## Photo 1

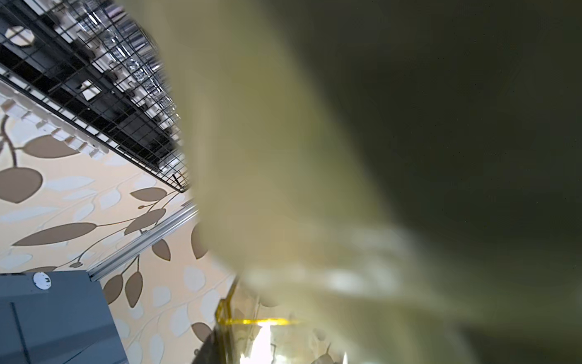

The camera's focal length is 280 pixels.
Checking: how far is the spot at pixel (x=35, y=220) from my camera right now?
About 617 millimetres from the camera.

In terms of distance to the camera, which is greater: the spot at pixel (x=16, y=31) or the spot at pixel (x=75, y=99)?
The spot at pixel (x=75, y=99) is the more distant one.

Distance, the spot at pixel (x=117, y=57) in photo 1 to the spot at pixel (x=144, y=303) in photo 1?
Roughly 925 millimetres.

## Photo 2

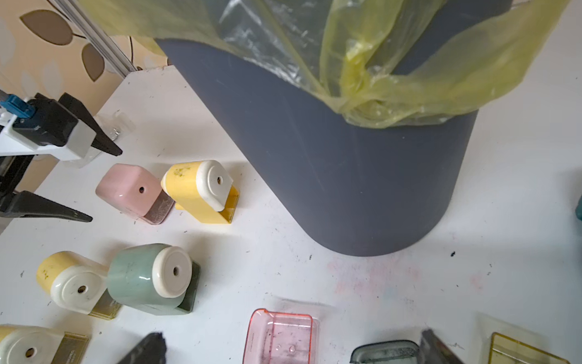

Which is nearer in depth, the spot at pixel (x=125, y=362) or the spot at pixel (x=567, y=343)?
It looks like the spot at pixel (x=125, y=362) is nearer.

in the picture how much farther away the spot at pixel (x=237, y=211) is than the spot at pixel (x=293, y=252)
Just about 65 millimetres.

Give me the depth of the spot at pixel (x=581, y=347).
Around 200 millimetres.

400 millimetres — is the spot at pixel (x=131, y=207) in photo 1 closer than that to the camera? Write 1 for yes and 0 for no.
0

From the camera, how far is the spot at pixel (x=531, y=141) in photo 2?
299 millimetres from the camera.

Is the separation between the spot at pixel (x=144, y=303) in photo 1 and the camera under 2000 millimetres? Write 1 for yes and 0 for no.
1

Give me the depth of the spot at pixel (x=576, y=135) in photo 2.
The depth is 286 millimetres.

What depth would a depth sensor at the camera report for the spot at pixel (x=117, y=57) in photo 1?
The spot at pixel (x=117, y=57) in photo 1 sits about 228 millimetres away.

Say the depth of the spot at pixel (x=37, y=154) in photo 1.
The spot at pixel (x=37, y=154) in photo 1 sits about 476 millimetres away.

